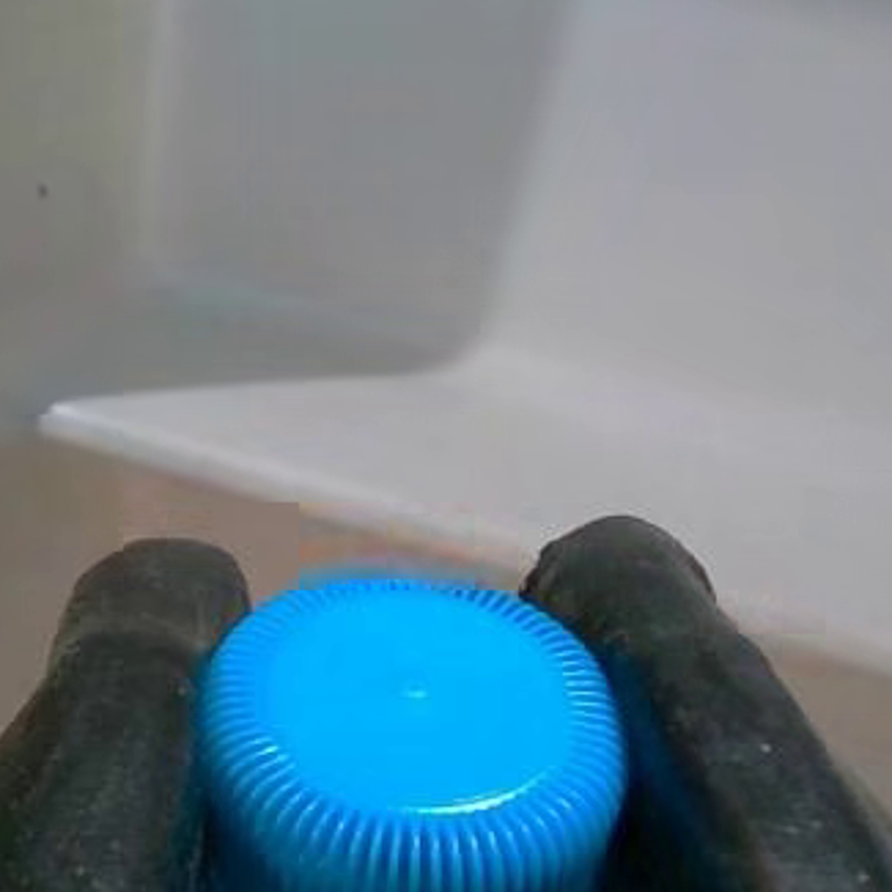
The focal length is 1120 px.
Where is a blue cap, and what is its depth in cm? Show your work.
Pixel: (413, 739)
Endpoints: (209, 801), (618, 801)
Apparent size = 618 - 209 = 409 px
Actual size ~ 2.6 cm
Depth = focal length * actual size / apparent size = 1120 * 2.6 / 409 = 7.1 cm
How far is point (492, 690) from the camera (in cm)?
7.6
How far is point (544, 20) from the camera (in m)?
0.20
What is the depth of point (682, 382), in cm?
22.2
